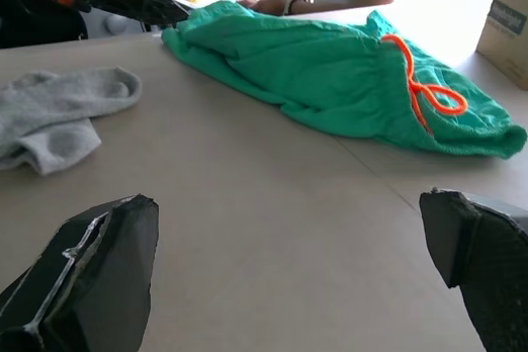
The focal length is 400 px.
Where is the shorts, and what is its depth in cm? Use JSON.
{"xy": [337, 81], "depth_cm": 37.3}
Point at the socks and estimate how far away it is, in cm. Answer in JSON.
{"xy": [37, 116], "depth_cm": 34.5}
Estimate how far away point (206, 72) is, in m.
0.438
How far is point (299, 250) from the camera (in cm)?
23.7
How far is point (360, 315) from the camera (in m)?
0.202
